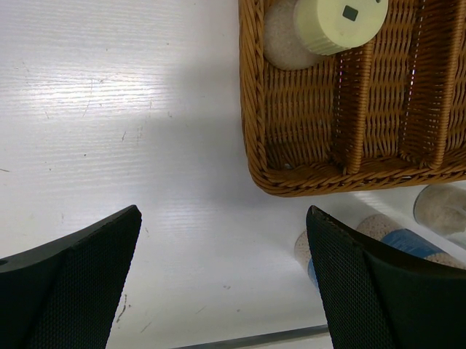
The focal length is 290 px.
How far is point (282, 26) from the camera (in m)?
0.22
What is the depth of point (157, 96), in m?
0.27
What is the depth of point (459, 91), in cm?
31.7
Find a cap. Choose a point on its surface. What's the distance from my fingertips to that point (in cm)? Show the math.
Where the fingertips would meet: at (221, 209), depth ≈ 14.9 cm
Cap: at (330, 27), depth ≈ 17.1 cm
Forward = object depth − fingertip depth = 17.1 − 14.9 = 2.2 cm
Right of the fingertips ≈ 6.5 cm
Down from the fingertips ≈ -10.7 cm
Straight-line distance = √(forward² + right² + down²) = √(2.2² + 6.5² + (-10.7)²) = 12.7 cm
